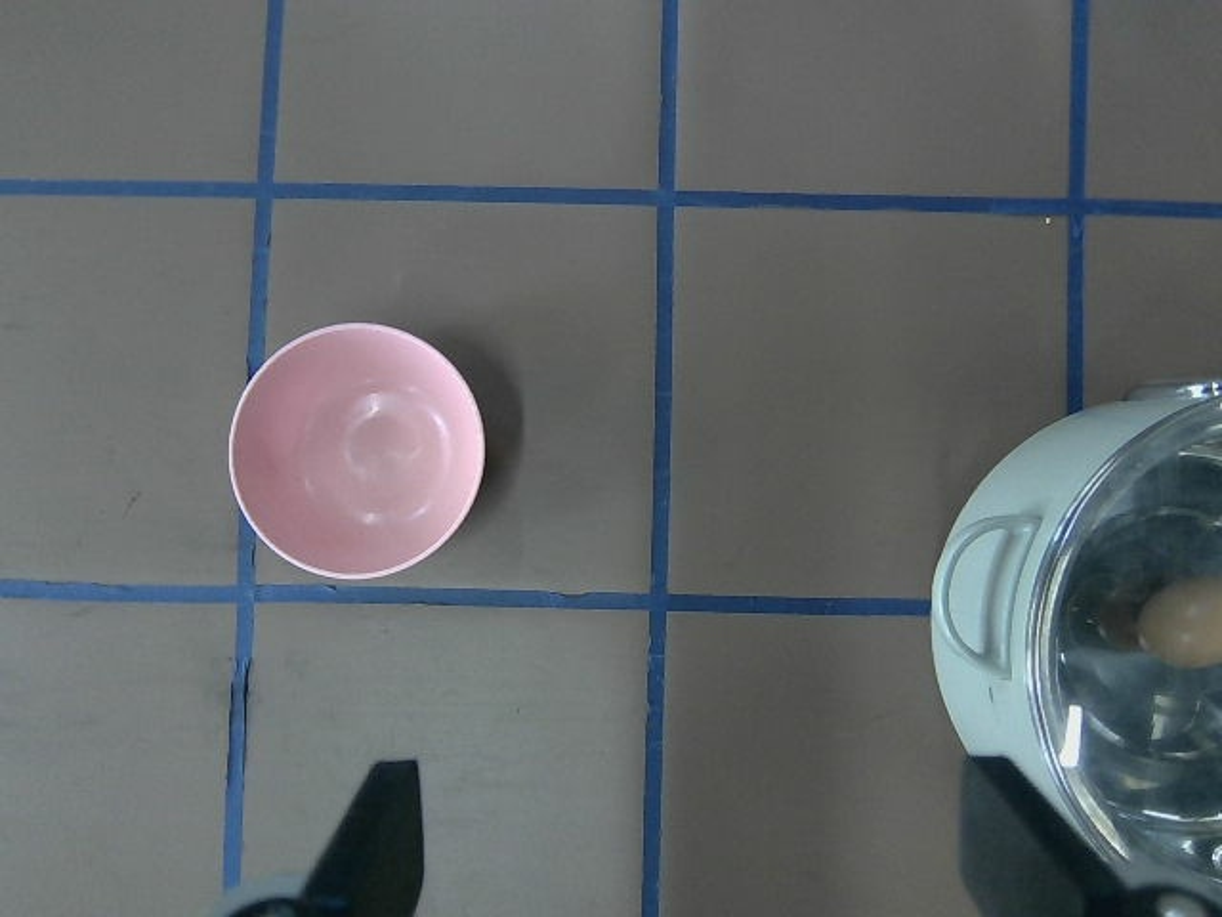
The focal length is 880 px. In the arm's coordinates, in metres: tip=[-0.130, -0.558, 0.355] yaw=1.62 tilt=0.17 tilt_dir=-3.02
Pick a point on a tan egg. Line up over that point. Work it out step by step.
Tan egg: pixel (1180, 616)
Where the gripper would land: (646, 601)
Error right in the picture ≈ 0.261 m
Error up in the picture ≈ -0.002 m
Picture right, in the arm's axes = (cos(yaw), sin(yaw)) = (cos(1.62), sin(1.62)) = (-0.049, 0.999)
Picture up, in the arm's axes = (-sin(yaw), cos(yaw)) = (-0.999, -0.049)
Move = error right × picture right + error up × picture up = 0.261 × (-0.049, 0.999) + (-0.002) × (-0.999, -0.049) = (-0.011, 0.261) m
Goal = tip + move = (-0.130, -0.558) + (-0.011, 0.261) = (-0.141, -0.297) m
Length of the move = √((-0.011)² + 0.261²) = 0.261 m
Lined up already (within 0.02 m)? 0.261 ≥ 0.02, so no
